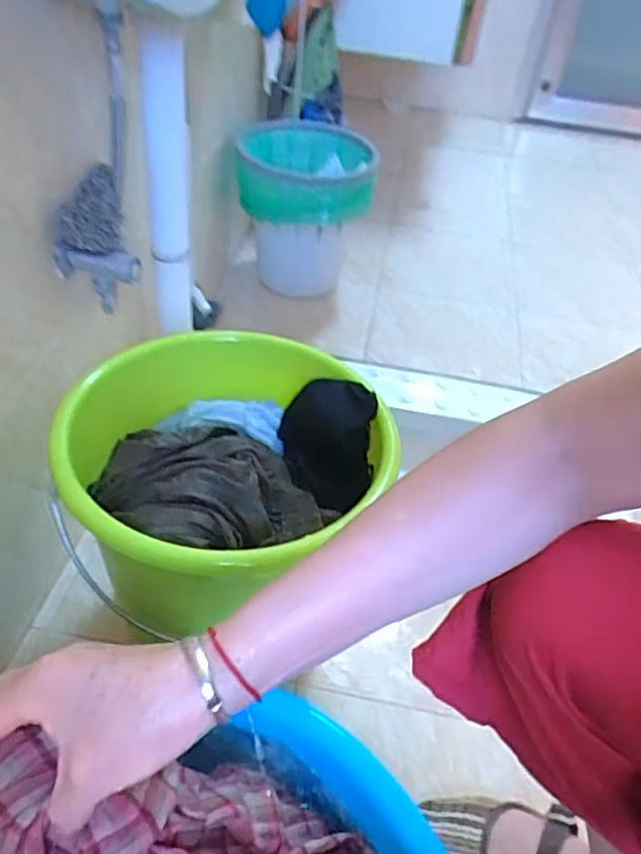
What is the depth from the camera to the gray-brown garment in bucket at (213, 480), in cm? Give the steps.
Edges: (106, 513), (339, 514)
Physical size parallel to the image plane ≈ 20.4 cm
Size in pixels = √((339 − 106)² + (514 − 513)²) = 233 px
Focal length ≈ 650 px
Depth = focal length × physical size / size in pixels = 650 × 20.4 / 233 = 56.9 cm
